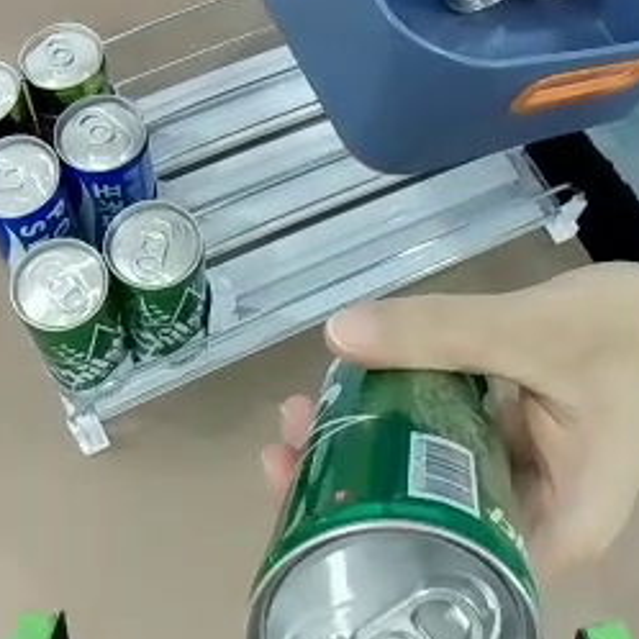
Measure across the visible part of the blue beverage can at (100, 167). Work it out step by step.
True size ~ 4.4 cm
Edge pixels: (71, 178), (146, 152)
Size in the image = sqrt((146 - 71)**2 + (178 - 152)**2) = 79 px
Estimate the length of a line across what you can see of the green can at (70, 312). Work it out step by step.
True size ~ 4.5 cm
Edge pixels: (32, 332), (110, 293)
Size in the image = sqrt((110 - 32)**2 + (332 - 293)**2) = 87 px
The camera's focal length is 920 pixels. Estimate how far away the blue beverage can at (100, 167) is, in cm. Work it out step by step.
Distance from the camera = focal length * true size / size in the image = 920 * 4.4 / 79 = 51.2 cm
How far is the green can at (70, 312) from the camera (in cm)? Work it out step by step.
Distance from the camera = focal length * true size / size in the image = 920 * 4.5 / 87 = 47.6 cm
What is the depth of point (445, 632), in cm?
17.6
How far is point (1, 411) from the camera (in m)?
0.584
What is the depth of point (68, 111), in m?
0.495
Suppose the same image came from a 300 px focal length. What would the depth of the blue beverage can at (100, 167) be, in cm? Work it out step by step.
Distance from the camera = focal length * true size / size in the image = 300 * 4.4 / 79 = 16.7 cm
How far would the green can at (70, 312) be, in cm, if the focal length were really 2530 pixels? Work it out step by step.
Distance from the camera = focal length * true size / size in the image = 2530 * 4.5 / 87 = 130.9 cm
